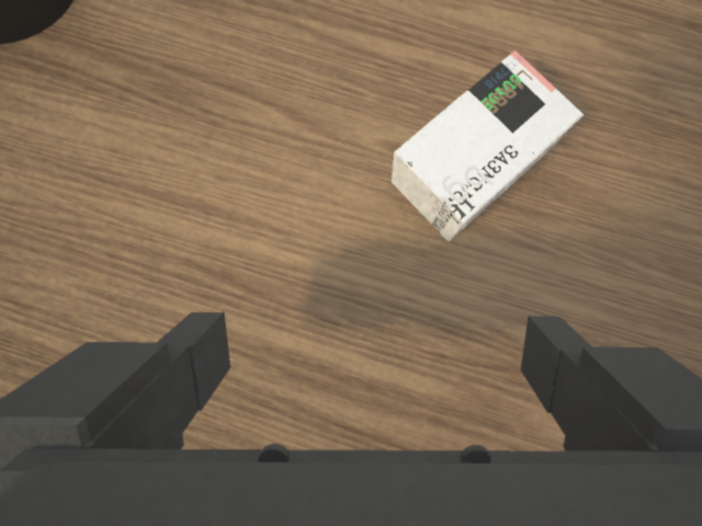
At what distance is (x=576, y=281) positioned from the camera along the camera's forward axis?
169 mm

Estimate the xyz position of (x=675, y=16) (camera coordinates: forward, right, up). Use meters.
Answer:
(0.188, 0.177, 0.134)

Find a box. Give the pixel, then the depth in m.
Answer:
(482,145), 0.148 m

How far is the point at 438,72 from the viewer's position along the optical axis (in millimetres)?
192

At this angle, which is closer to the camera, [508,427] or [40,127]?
[508,427]

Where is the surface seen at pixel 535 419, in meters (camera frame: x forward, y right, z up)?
(0.160, 0.083, -0.070)

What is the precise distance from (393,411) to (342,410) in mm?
22

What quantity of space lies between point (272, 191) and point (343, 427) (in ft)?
0.377

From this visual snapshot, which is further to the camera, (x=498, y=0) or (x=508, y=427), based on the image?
(x=498, y=0)

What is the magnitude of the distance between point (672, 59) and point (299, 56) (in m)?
0.198

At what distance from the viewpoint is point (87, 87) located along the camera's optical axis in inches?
8.00

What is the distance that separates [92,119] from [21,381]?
0.126m

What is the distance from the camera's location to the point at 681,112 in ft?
0.587

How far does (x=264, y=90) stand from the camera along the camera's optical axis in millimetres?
197

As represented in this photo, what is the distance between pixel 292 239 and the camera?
0.597ft

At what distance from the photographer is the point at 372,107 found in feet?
0.627

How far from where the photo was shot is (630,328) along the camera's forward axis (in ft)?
0.535

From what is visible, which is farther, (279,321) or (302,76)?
(302,76)
